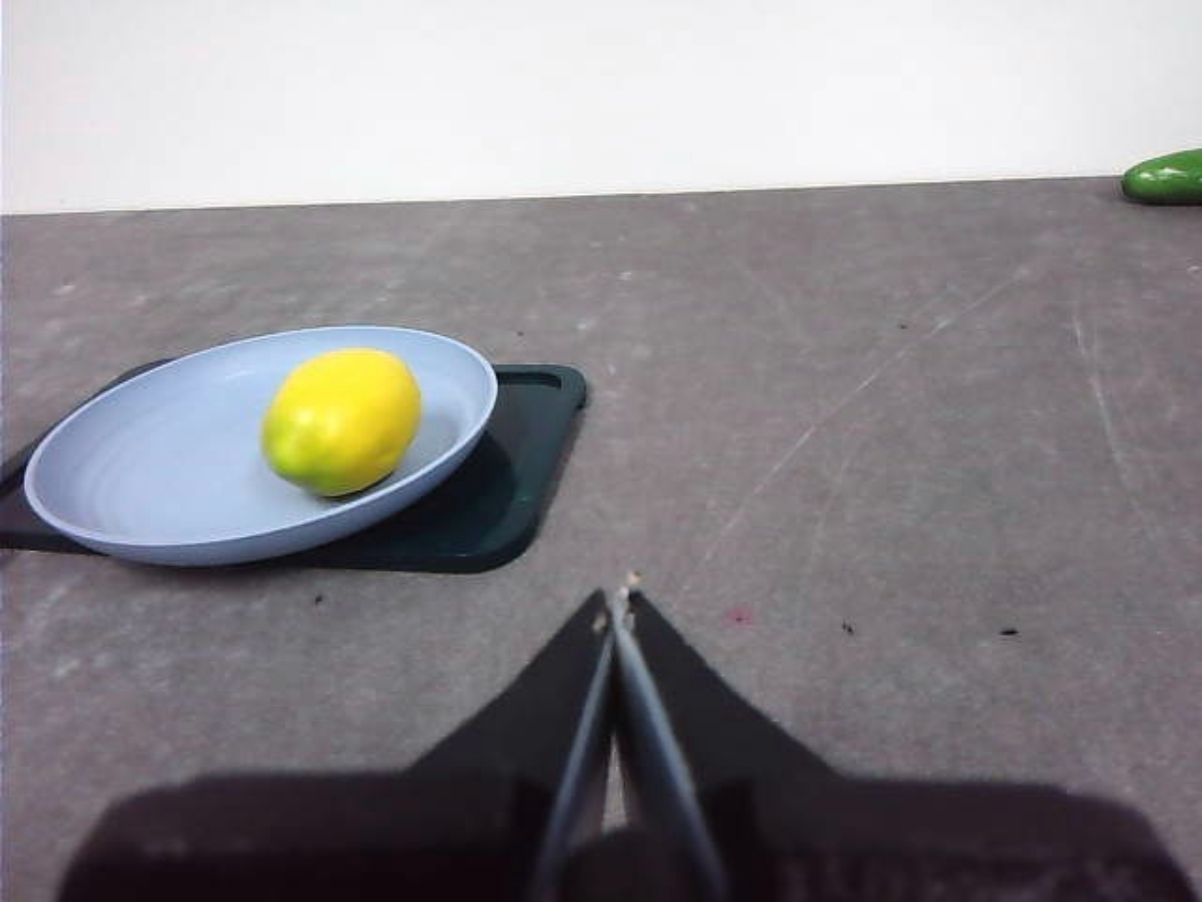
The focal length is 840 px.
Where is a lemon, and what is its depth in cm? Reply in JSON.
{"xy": [344, 414], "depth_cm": 34.0}
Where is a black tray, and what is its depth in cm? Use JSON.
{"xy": [474, 525], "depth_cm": 34.7}
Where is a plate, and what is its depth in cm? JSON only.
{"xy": [153, 474], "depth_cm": 39.2}
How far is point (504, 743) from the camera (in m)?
0.084
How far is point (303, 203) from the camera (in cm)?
80.7
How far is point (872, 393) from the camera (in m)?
0.432
